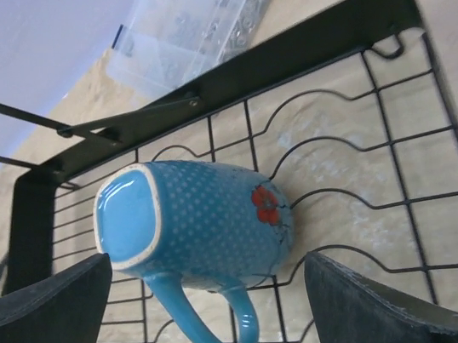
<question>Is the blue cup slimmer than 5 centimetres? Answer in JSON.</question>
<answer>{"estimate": false}</answer>
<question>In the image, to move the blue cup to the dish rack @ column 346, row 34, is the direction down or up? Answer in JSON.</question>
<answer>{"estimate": "up"}</answer>
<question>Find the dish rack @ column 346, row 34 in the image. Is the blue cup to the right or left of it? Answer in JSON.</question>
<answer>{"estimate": "left"}</answer>
